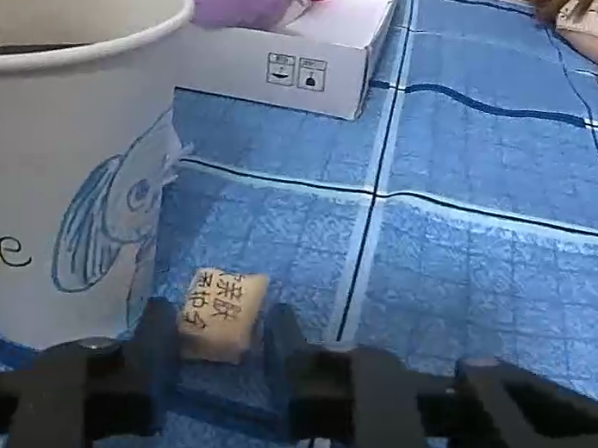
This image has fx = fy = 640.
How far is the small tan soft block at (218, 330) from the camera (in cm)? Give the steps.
Actual size: about 2.4 cm
Opposite edges: (215, 362), (226, 272)
Size in pixels = sqrt((226 - 215)^2 + (362 - 272)^2) = 91 px
Distance = focal length * actual size / size in pixels = 640 * 2.4 / 91 = 16.9 cm
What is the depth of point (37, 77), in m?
0.120
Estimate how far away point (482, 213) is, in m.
0.225
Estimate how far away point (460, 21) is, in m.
0.426
